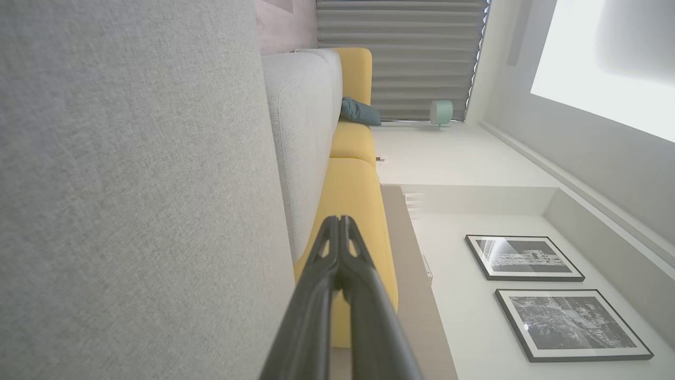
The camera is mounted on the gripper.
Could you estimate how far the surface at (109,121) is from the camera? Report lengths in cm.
13 centimetres.

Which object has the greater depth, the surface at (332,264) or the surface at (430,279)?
The surface at (430,279).

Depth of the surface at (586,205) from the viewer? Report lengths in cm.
180 centimetres.

